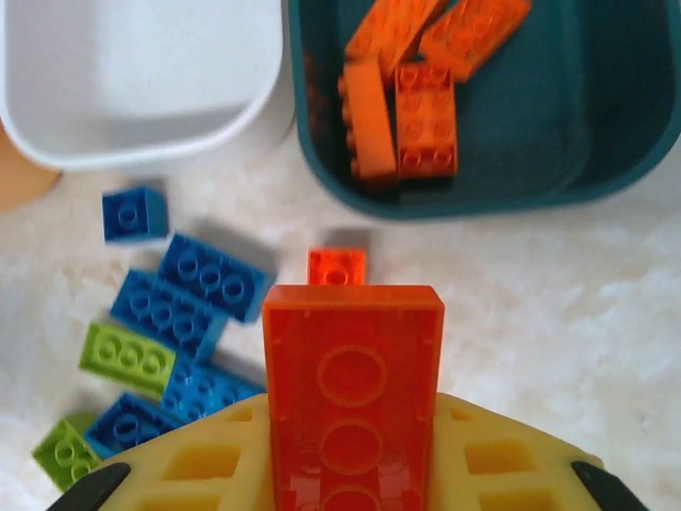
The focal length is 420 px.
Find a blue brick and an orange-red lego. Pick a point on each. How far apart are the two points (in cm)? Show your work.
Blue brick: pixel (160, 311), depth ≈ 24.9 cm
Orange-red lego: pixel (424, 84), depth ≈ 22.9 cm
Difference across the image ≈ 19.9 cm
Depth difference = 24.9 - 22.9 = 2.0 cm
Total distance = √(difference across the image² + depth difference²) = √(19.9² + 2.0²) = 20.0 cm
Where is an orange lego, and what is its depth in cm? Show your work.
Location: (353, 350)
Edge pixels: (269, 398), (434, 398)
Apparent size = 434 - 269 = 165 px
True size ≈ 3.1 cm
Depth = focal length × true size / apparent size = 420 × 3.1 / 165 = 7.9 cm
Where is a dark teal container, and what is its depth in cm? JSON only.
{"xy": [570, 114], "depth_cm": 23.1}
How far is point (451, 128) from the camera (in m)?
0.22
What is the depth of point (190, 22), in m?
0.28
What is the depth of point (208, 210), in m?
0.27
